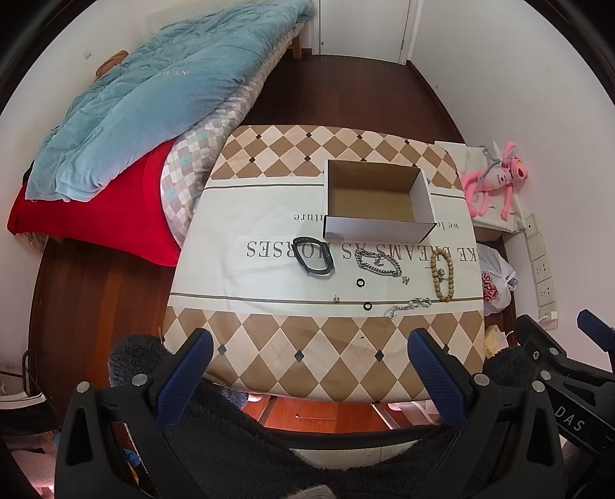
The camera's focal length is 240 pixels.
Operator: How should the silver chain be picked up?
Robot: Pinch it gently and lift it slowly so it doesn't tangle or snag.
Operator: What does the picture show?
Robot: A robot gripper's view of a bedroom table with a diamond-patterned cover, holding an open box and several pieces of jewelry, with a bed to the left.
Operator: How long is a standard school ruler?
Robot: About 30 centimetres
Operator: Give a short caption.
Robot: Jewelry and an open box on a table
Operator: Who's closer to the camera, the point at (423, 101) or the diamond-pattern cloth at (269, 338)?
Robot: diamond-pattern cloth at (269, 338)
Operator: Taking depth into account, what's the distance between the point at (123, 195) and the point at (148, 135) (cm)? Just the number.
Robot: 16.1
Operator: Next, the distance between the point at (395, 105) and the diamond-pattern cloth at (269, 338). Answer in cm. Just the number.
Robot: 165.2
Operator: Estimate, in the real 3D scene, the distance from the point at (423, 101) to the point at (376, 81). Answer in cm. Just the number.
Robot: 40.7
